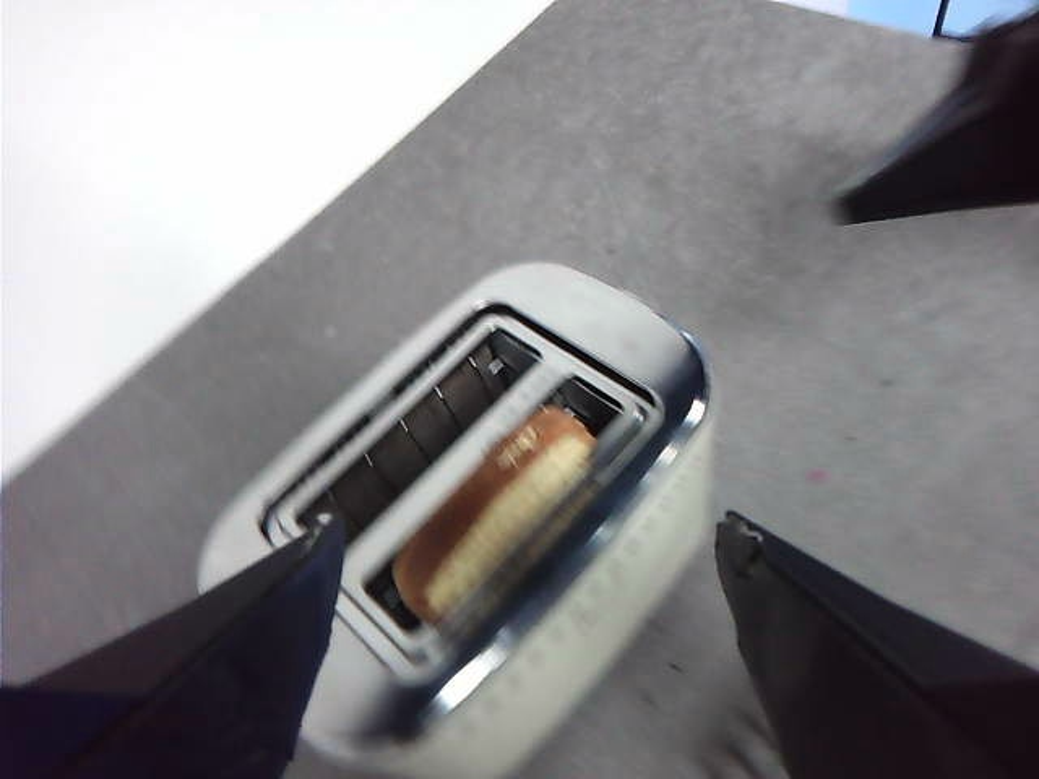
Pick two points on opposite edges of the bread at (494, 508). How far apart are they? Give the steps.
Real size ≈ 10.2 cm
Edge pixels: (406, 603), (577, 420)
Size in the image = √((577 − 406)² + (603 − 420)²) = 250 px
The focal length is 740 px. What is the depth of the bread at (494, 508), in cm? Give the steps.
Depth = focal length × real size ÷ size in the image = 740 × 10.2 ÷ 250 = 30.2 cm
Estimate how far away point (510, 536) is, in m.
0.309
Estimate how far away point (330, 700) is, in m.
0.301
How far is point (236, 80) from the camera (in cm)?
60.8
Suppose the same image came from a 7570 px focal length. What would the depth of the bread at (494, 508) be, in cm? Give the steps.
Depth = focal length × real size ÷ size in the image = 7570 × 10.2 ÷ 250 = 308.9 cm
